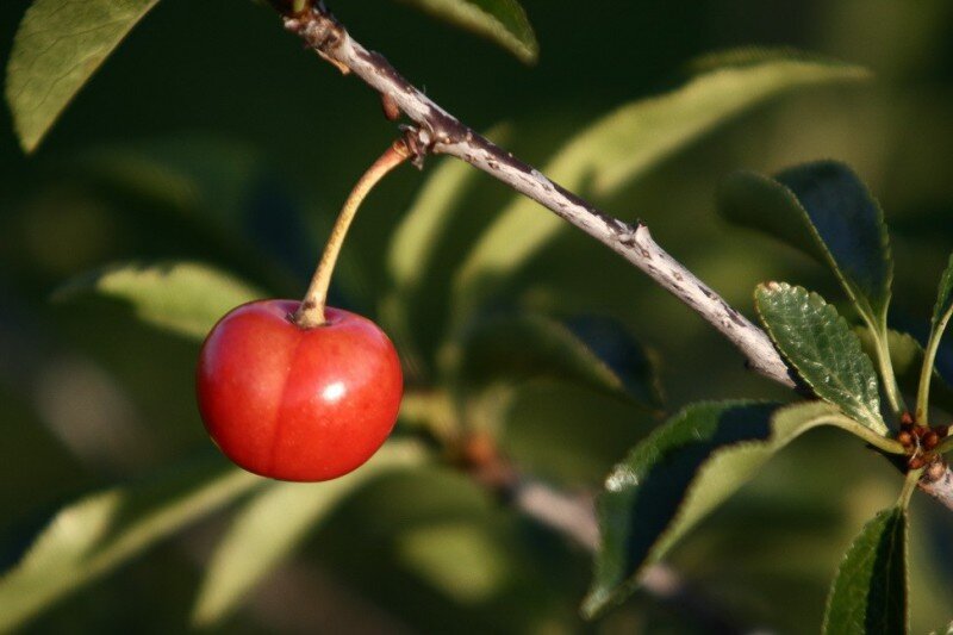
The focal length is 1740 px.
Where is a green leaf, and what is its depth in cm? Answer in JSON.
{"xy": [633, 153], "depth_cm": 19.7}
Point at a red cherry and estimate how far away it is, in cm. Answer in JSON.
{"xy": [297, 391], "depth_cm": 14.8}
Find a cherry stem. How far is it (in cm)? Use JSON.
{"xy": [340, 232], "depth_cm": 15.1}
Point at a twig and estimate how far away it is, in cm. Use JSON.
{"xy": [535, 185], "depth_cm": 14.1}
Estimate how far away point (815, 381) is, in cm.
14.5
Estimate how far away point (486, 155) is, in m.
0.140
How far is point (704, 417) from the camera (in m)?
0.143
